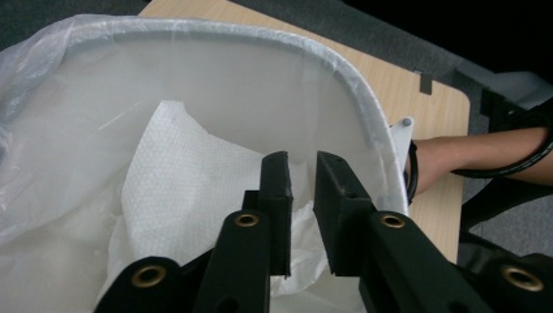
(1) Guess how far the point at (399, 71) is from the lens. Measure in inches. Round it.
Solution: I'd estimate 20 in.
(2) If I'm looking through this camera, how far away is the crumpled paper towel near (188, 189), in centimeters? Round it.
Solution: It's about 20 cm away.
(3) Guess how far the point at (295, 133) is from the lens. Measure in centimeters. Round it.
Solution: About 24 cm.
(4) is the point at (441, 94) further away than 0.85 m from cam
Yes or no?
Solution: No.
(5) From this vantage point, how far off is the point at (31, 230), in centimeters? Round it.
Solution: Around 14 cm.
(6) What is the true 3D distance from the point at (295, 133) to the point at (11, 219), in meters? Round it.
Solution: The distance is about 0.18 m.
